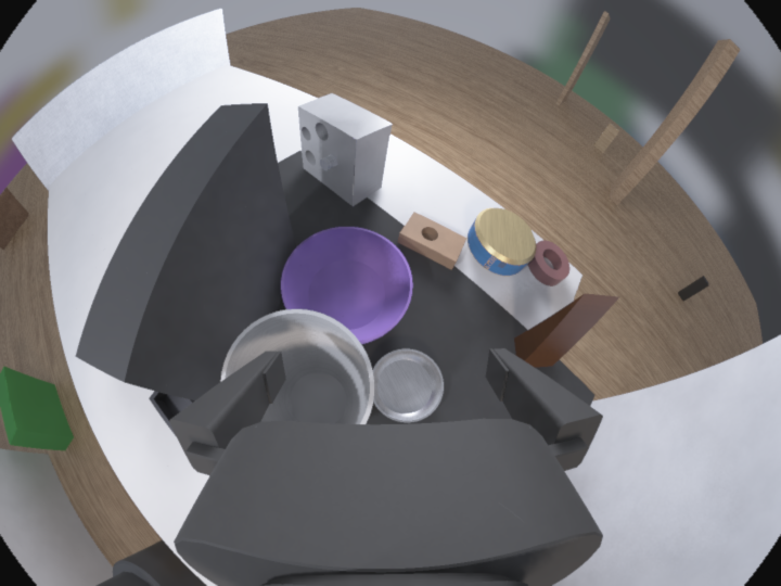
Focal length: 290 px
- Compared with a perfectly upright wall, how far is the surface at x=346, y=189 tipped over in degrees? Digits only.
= 0
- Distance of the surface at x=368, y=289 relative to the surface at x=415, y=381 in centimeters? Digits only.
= 10.2
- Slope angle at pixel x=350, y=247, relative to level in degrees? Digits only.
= 43
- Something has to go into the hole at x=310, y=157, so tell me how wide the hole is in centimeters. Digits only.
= 2.3
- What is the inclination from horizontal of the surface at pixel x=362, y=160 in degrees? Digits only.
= 90
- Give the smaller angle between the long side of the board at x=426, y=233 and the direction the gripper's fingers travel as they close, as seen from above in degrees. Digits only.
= 28
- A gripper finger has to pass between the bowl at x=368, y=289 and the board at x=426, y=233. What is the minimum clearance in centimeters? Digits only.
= 3.3
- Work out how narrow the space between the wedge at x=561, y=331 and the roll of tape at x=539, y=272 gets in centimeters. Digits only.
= 7.3
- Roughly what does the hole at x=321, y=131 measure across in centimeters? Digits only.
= 2.4
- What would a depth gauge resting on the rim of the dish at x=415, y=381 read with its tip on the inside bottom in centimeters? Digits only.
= 1.1
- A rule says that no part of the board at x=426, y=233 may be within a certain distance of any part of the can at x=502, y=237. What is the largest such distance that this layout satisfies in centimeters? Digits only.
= 0.6
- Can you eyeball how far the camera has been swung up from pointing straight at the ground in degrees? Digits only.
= 27
